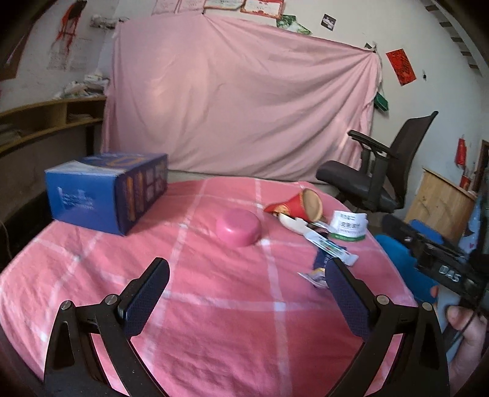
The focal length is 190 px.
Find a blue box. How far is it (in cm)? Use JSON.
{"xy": [106, 196], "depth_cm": 16.0}
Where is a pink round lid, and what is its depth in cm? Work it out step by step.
Location: (238, 227)
Endpoints: (215, 227), (262, 227)
Size in the image = 262 − 215 = 47 px
True size ≈ 5.8 cm
Depth = focal length × true size / size in the image = 190 × 5.8 / 47 = 23.4 cm
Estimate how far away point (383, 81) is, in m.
0.90
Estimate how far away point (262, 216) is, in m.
0.29
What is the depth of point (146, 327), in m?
0.11
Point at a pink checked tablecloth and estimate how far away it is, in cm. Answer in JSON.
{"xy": [213, 274], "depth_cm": 17.6}
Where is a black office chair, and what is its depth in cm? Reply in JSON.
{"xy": [375, 171], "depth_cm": 57.8}
